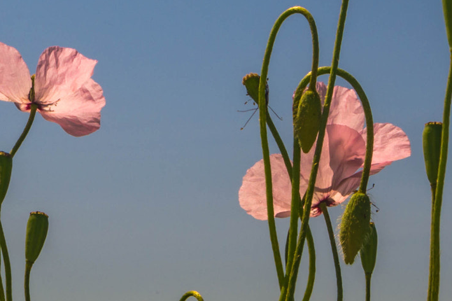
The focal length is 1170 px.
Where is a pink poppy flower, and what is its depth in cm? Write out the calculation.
Pixel: (330, 161)
Edges: (243, 209), (393, 125)
Span in pixels = √((393 − 243)² + (209 − 125)²) = 172 px
Real span ≈ 5.3 cm
Depth = focal length × real span / span in pixels = 1170 × 5.3 / 172 = 36.1 cm
